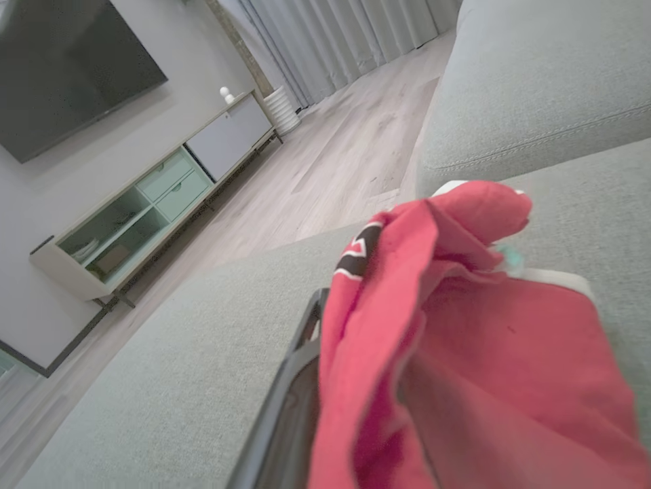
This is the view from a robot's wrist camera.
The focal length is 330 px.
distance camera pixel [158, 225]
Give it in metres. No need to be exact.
2.07 metres
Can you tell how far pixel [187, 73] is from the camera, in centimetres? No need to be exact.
275 centimetres
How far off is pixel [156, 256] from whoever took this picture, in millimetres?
2282 millimetres
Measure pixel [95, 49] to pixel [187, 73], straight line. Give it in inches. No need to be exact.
27 inches
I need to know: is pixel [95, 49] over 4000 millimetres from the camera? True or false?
False
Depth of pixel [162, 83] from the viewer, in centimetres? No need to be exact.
247 centimetres
